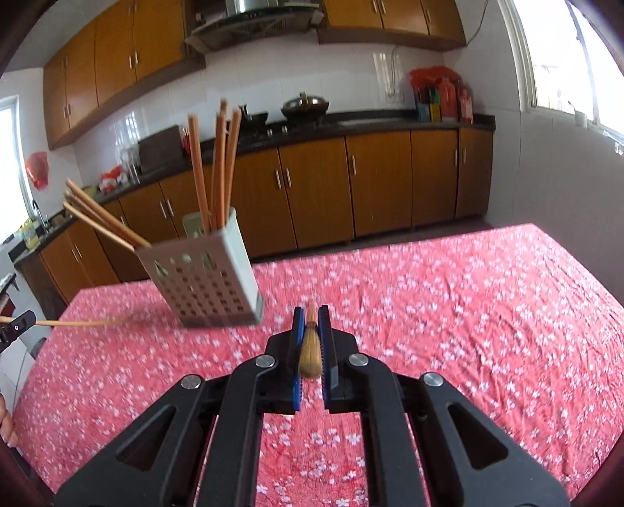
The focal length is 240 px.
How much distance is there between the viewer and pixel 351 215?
1.518m

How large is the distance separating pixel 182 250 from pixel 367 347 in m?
0.236

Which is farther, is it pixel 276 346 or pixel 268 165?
pixel 268 165

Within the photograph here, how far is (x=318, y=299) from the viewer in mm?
339

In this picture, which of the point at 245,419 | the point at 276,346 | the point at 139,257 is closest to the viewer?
the point at 245,419

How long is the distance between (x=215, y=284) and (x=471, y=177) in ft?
5.987

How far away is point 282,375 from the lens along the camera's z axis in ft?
0.231

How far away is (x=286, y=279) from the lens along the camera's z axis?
0.388 m

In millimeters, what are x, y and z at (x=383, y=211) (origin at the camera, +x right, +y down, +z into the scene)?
(477, -279, 1525)

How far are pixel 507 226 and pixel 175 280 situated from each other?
2.017 meters

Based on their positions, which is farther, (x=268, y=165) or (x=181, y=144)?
(x=181, y=144)

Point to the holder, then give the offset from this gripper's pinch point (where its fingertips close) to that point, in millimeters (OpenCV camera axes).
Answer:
(206, 280), offset (-126, -4, 139)

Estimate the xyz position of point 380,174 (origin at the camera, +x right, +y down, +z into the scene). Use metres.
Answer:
(0.425, -0.488, 1.384)

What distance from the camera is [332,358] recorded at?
0.246 feet

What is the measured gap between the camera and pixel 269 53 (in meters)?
1.348

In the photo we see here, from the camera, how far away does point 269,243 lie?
1.563 m

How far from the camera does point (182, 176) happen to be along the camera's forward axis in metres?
1.238

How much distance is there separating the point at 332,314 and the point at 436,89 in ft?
6.441
